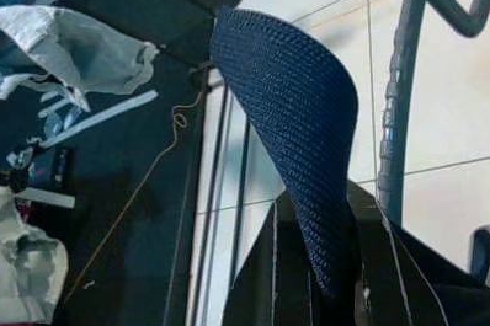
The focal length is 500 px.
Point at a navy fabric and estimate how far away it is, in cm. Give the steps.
Location: (294, 89)
Edge pixels: (271, 157), (356, 117)
Size in pixels = sqrt((356 - 271)^2 + (157 - 117)^2) = 94 px
Real size: about 1.4 cm
Distance = focal length * real size / size in pixels = 500 * 1.4 / 94 = 7.4 cm
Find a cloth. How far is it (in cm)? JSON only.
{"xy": [51, 48], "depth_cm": 80.5}
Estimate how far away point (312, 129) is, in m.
0.07
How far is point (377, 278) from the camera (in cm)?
6.7
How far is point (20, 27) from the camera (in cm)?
80.2
